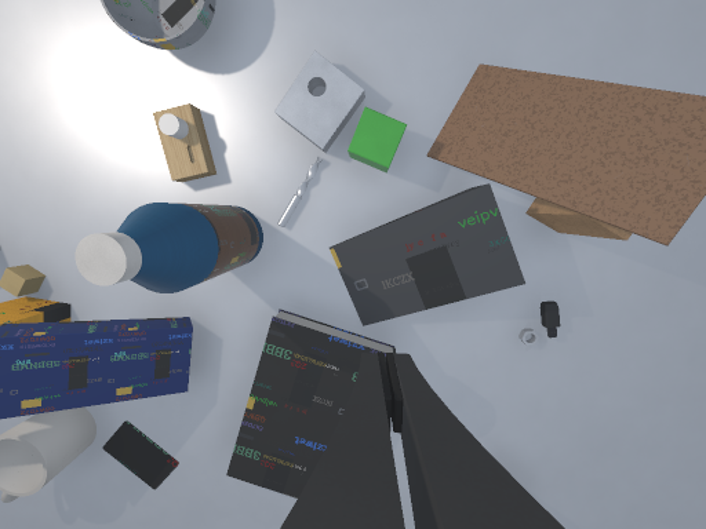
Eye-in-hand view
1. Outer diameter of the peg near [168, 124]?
Approx. 2.0 cm.
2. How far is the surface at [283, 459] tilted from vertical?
Approx. 90 degrees.
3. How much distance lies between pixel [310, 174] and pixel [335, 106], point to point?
Approx. 7.0 cm.
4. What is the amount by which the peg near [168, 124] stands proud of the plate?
Approx. 1.7 cm.
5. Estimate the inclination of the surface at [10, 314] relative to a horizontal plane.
Approx. 89 degrees.
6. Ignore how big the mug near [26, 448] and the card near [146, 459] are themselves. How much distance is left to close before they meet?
Approx. 1.4 cm.
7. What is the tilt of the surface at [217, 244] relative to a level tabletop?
Approx. 90 degrees.
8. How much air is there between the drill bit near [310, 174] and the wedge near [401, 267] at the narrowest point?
Approx. 5.2 cm.
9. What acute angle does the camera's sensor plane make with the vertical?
Approx. 81 degrees.
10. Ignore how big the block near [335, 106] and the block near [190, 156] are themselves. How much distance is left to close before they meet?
Approx. 8.2 cm.
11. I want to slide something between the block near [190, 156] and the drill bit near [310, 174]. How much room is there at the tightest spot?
Approx. 8.3 cm.
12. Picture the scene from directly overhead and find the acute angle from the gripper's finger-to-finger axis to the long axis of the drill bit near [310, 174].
Approx. 58 degrees.
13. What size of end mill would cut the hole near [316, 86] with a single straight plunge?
Approx. 1.8 cm.
